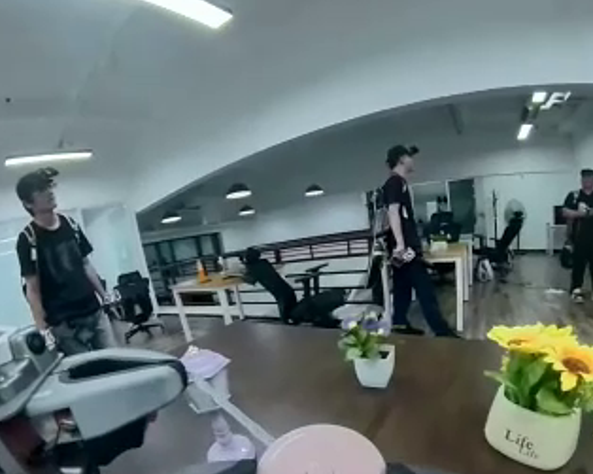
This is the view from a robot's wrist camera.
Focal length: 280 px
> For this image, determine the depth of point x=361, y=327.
The depth is 0.47 m.
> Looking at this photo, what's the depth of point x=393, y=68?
Close to 2.54 m.
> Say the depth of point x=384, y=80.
Maybe 2.60 m.
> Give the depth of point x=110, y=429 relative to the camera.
0.14 m.
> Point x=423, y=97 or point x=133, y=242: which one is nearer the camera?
Point x=423, y=97 is the nearer one.
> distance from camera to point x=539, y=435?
Point x=539, y=435 sits about 0.20 m away.
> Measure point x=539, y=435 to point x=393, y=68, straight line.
Around 3.01 m.
